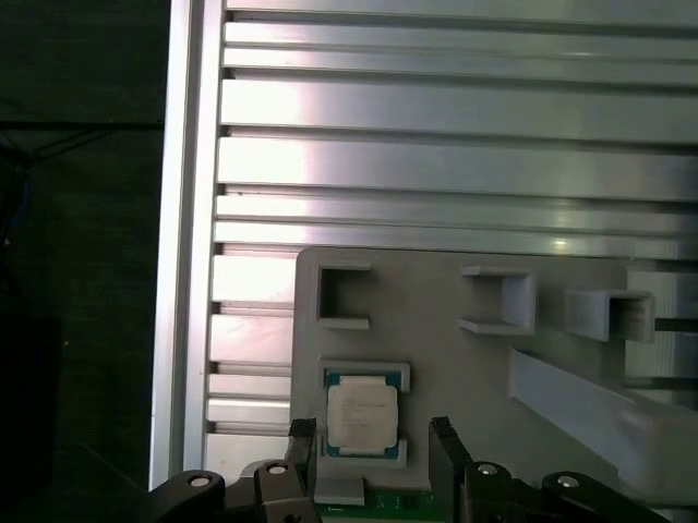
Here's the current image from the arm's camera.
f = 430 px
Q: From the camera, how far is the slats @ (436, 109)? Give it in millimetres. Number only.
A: 292
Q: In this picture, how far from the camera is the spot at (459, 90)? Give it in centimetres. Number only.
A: 29.2
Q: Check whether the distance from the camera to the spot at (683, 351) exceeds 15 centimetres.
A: Yes.
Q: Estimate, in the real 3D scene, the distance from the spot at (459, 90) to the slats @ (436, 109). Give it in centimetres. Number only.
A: 2.0
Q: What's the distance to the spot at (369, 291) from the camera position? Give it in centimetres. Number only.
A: 28.4
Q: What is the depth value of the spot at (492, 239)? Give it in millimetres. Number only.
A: 291
